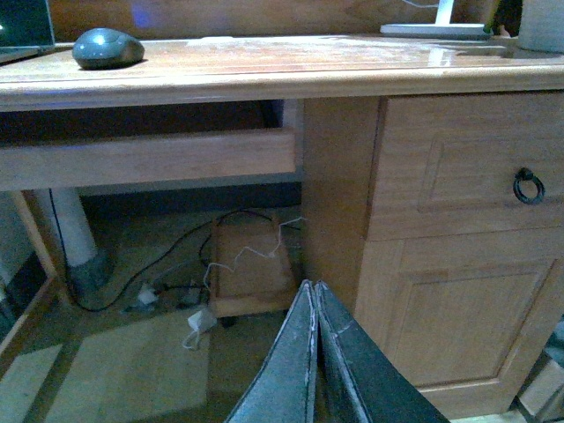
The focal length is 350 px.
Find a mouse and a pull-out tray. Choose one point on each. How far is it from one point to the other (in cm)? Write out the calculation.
Mouse: at (107, 47), depth ~ 37.7 cm
Pull-out tray: at (149, 156), depth ~ 34.9 cm
Difference across the image ~ 13.7 cm
Depth difference = 37.7 - 34.9 = 2.8 cm
Distance = sqrt(difference across the image**2 + depth difference**2) = sqrt(13.7**2 + 2.8**2) = 14.0 cm
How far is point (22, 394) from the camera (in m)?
0.826
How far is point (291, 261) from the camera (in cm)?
113.4
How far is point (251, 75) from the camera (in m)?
0.344
